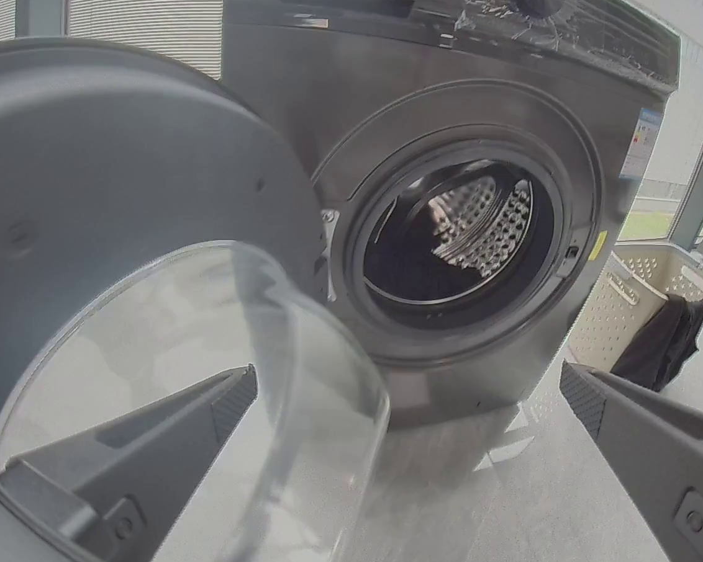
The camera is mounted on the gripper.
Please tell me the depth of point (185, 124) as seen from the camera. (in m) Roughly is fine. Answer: 0.11 meters, roughly.
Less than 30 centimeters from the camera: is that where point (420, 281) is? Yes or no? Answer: No
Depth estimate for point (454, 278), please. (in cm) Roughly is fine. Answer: It's about 61 centimeters away.
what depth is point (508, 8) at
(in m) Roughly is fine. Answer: It's roughly 0.21 meters from the lens.
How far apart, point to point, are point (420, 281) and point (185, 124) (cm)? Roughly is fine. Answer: Straight line: 55 centimeters.
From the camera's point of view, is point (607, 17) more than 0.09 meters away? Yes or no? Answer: Yes
